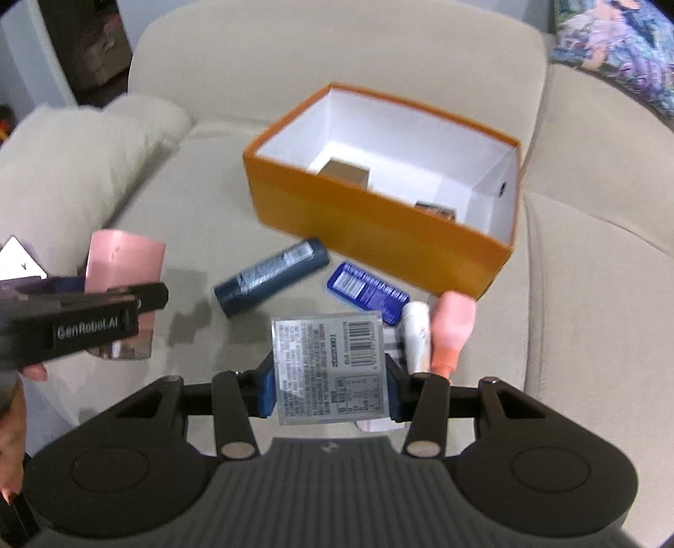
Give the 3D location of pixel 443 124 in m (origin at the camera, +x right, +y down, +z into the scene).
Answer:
(0.154, -0.227, 0.385)

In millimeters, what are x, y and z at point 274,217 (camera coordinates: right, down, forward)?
(-79, -89, 402)

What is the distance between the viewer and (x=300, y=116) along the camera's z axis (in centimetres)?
38.5

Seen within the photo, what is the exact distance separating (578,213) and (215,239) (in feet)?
2.10

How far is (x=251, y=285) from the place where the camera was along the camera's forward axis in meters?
0.35

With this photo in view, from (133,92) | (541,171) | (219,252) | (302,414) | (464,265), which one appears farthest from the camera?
(133,92)

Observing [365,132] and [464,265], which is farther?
[365,132]

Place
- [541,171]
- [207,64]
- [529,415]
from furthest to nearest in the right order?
[207,64], [541,171], [529,415]

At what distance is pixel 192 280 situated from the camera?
0.40m

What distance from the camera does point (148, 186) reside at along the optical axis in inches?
20.02

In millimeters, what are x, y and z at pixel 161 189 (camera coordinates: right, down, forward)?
(-320, -176, 499)

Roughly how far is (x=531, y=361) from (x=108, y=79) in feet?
10.60

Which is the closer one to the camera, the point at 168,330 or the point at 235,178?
the point at 168,330

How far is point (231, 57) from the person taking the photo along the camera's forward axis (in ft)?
1.67

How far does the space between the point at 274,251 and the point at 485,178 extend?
1.082 ft

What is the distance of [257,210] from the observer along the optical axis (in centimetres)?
40.6

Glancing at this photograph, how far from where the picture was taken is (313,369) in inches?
4.40

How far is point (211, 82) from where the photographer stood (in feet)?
1.83

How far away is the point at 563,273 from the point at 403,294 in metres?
0.27

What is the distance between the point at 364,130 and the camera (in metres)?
0.46

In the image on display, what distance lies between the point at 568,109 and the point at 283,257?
55.2cm

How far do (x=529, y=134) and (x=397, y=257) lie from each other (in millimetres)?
381

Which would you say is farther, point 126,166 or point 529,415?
point 126,166
